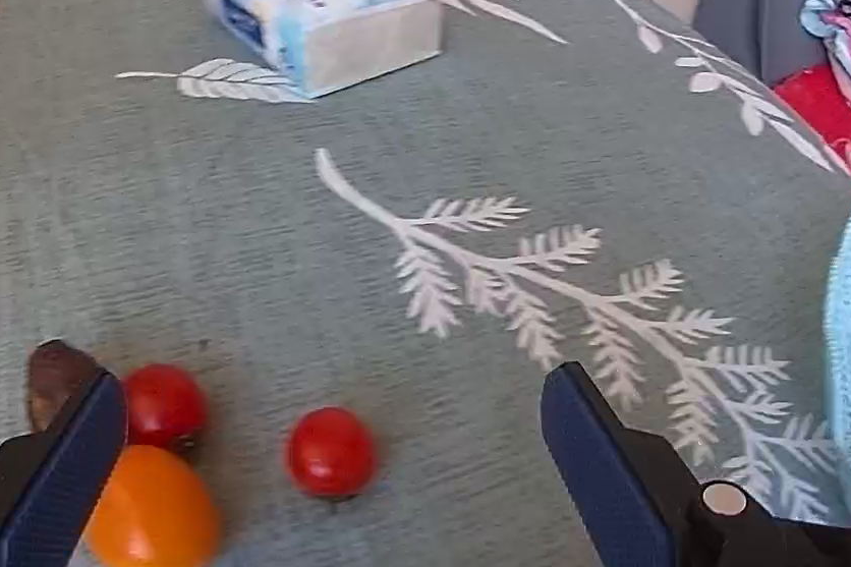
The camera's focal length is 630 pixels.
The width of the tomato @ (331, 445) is 2.5 centimeters.
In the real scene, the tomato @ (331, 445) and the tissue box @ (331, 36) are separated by 20.0 centimeters, point to point.
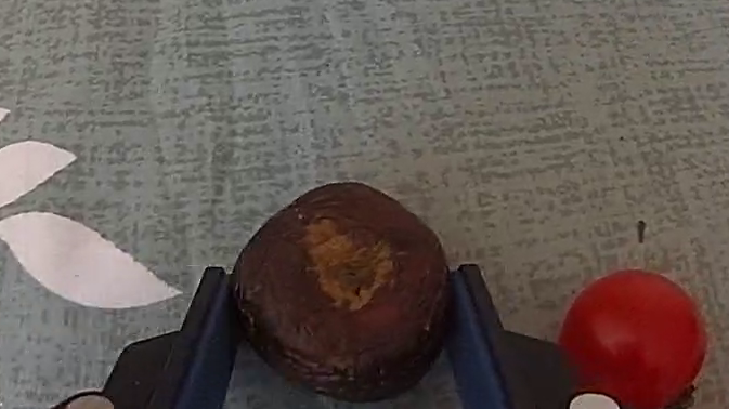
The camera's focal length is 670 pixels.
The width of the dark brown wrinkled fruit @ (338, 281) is 3.8 centimeters.
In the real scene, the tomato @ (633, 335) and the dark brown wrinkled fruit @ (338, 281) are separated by 5.2 centimeters, point to point.
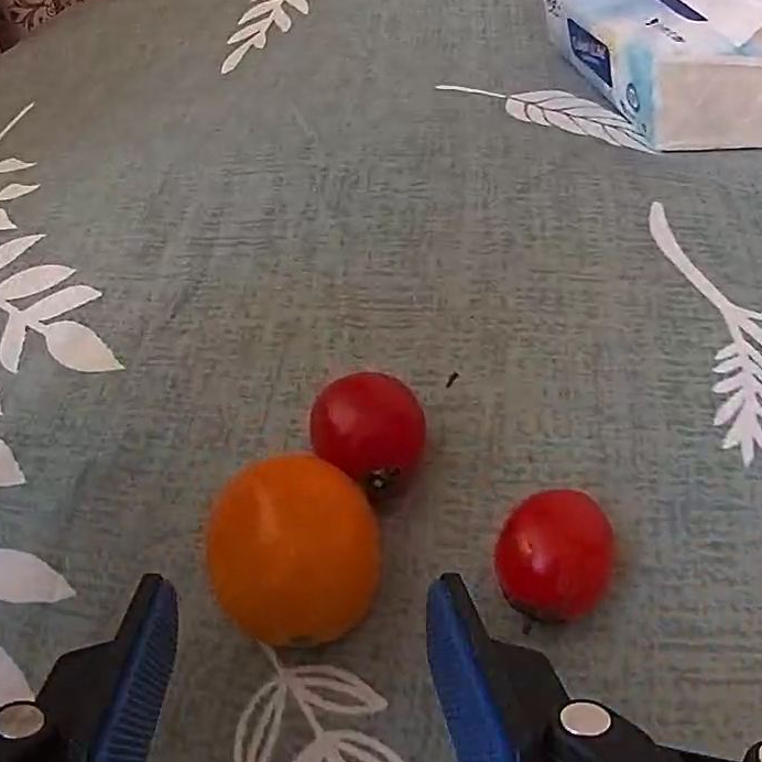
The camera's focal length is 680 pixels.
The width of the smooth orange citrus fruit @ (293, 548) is 3.5 centimeters.
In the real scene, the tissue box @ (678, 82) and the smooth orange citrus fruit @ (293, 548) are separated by 22.6 centimeters, point to point.
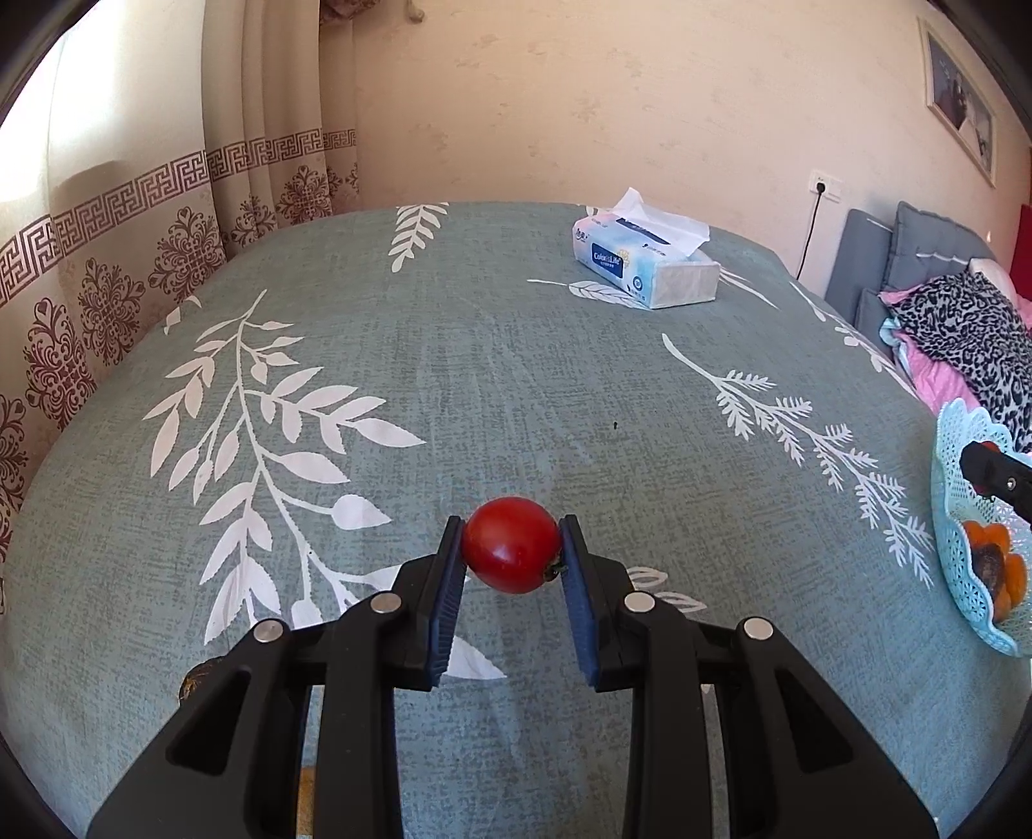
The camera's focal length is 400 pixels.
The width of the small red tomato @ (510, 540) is 2.7 centimeters.
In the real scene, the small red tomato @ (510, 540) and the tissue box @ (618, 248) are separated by 29.5 centimeters, point to point.
